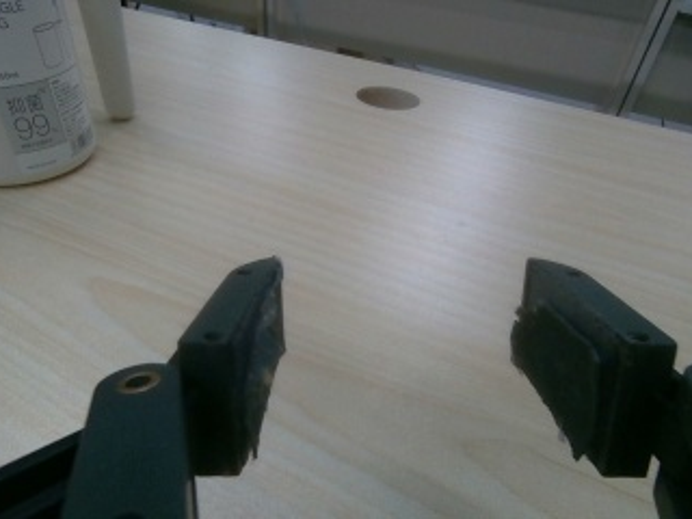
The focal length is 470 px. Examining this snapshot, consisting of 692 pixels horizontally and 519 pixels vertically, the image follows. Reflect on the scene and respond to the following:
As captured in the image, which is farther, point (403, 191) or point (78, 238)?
point (403, 191)

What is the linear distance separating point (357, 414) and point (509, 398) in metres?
0.050

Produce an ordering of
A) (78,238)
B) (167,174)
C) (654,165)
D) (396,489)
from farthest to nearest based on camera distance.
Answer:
(654,165), (167,174), (78,238), (396,489)

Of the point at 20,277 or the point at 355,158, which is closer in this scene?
the point at 20,277

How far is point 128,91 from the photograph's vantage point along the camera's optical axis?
28.5 cm

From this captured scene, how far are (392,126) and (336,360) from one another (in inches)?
8.16

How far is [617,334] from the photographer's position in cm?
6.9

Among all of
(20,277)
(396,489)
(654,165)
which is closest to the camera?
(396,489)

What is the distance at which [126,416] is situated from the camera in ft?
0.189

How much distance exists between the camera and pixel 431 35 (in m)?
1.561

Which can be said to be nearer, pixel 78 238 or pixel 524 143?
pixel 78 238

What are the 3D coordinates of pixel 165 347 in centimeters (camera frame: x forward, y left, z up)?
(15.9, 6.0, -2.9)

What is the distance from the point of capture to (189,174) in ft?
0.822

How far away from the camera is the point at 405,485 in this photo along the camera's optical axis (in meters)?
0.128

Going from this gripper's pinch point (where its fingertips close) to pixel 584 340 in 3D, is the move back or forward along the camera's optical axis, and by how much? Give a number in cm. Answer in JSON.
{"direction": "back", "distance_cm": 3.6}

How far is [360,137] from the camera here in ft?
0.999

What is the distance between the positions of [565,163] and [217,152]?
21.7 cm

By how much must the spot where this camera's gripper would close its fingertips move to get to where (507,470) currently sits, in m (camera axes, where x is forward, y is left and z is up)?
(0.021, -0.034, -0.054)

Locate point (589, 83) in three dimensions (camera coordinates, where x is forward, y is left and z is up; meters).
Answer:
(1.428, -0.754, 0.546)

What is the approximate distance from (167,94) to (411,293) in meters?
0.250

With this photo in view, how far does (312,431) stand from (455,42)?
5.379ft

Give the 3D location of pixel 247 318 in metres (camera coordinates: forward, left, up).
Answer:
(0.075, 0.016, -0.009)

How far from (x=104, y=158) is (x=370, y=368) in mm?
192

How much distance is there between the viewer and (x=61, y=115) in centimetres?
22.1

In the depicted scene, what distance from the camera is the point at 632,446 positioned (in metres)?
0.070

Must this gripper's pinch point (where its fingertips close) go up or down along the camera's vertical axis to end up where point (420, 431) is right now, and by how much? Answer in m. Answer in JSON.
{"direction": "down", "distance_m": 0.045}

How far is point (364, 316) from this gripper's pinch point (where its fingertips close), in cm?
6.7
